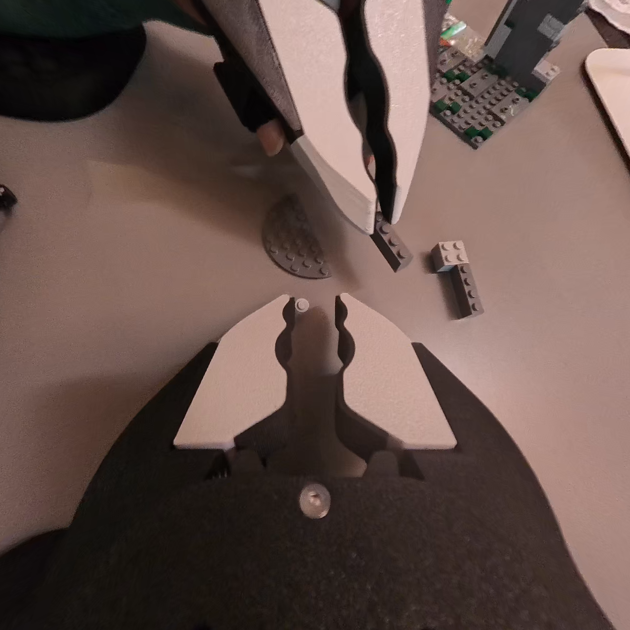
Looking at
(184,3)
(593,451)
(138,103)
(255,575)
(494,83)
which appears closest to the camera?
(255,575)

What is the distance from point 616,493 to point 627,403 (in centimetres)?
5.3

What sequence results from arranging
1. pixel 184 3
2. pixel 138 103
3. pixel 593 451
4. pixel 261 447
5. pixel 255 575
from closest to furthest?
pixel 255 575 → pixel 261 447 → pixel 184 3 → pixel 593 451 → pixel 138 103

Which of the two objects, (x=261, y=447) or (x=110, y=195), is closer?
(x=261, y=447)

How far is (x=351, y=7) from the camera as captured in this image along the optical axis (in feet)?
0.353

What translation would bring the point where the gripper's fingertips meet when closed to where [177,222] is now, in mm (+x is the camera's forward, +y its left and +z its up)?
(24, 88, 50)

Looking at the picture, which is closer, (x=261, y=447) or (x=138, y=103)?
(x=261, y=447)

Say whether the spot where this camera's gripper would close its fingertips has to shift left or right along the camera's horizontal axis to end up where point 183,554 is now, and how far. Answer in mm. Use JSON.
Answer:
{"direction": "left", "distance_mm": 21}

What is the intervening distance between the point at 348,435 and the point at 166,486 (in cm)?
4.4

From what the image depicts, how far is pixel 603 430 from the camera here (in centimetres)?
15.4

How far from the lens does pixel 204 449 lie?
0.203 ft

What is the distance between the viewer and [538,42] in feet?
0.652

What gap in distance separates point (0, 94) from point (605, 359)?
16.47 inches

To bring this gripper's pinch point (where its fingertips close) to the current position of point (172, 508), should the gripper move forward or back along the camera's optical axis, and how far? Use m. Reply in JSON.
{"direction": "back", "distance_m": 0.096}

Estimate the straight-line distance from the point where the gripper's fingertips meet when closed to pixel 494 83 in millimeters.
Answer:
244

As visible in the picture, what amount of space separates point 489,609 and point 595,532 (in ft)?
0.577

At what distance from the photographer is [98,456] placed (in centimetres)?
13.0

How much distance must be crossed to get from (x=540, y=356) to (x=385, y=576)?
178 mm

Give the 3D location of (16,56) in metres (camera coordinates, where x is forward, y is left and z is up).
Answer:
(0.167, 0.188, 0.163)

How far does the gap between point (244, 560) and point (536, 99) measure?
350mm

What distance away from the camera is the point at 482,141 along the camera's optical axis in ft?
0.658

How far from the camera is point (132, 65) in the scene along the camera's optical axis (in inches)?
7.66

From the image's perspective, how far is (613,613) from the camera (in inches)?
5.15

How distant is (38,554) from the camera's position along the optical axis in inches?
4.30

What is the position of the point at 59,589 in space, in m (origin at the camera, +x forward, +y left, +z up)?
(0.042, 0.041, -0.044)

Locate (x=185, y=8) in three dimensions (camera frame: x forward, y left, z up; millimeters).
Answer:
(123, 60, 143)
